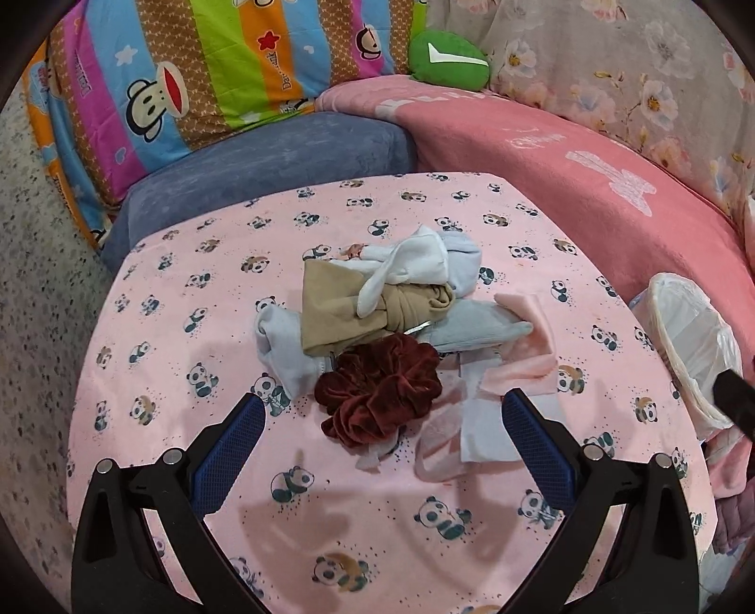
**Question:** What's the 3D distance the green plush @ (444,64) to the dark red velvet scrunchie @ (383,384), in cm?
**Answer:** I'd say 124.9 cm.

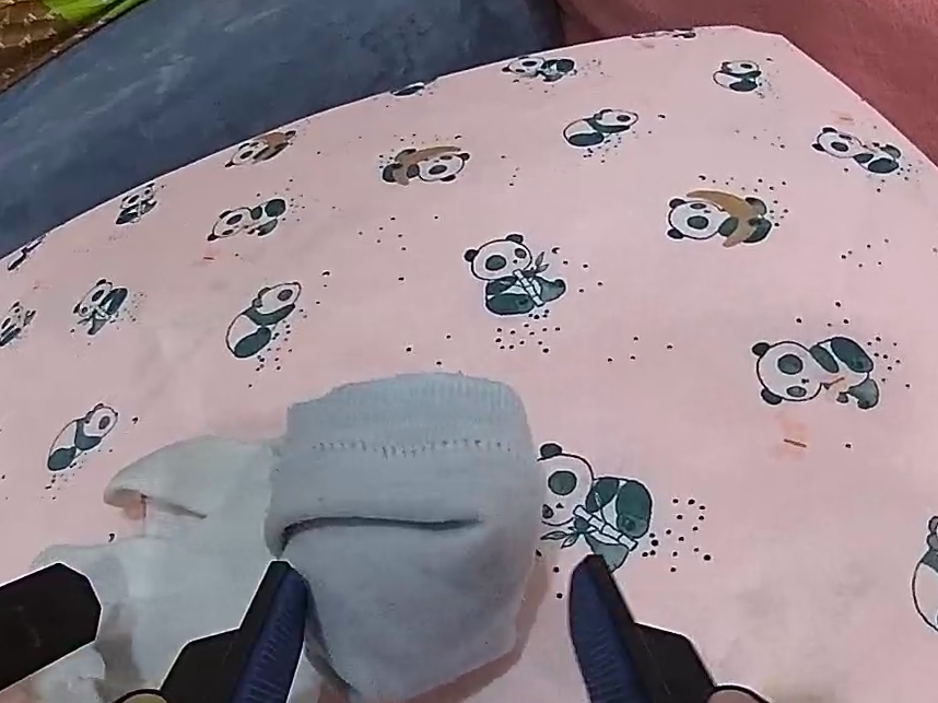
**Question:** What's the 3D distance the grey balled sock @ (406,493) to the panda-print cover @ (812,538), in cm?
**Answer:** I'd say 9.4 cm.

